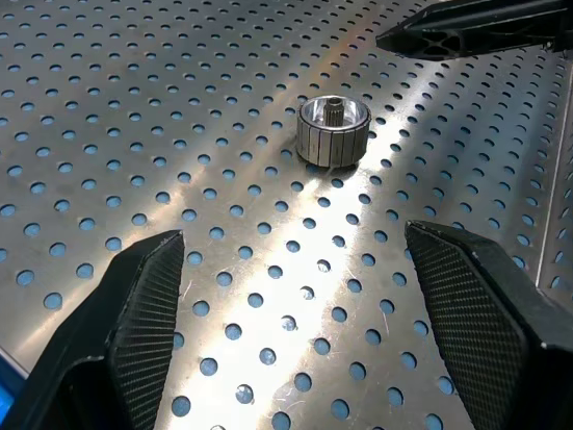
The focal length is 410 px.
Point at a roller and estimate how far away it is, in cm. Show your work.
Position in the image: (333, 129)
Edge pixels: (296, 132), (368, 132)
Size in pixels = 368 - 296 = 72 px
Physical size ≈ 4.3 cm
Distance = focal length × physical size / size in pixels = 410 × 4.3 / 72 = 24.5 cm
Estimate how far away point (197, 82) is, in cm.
28.7
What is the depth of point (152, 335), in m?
0.08
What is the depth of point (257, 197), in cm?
23.3
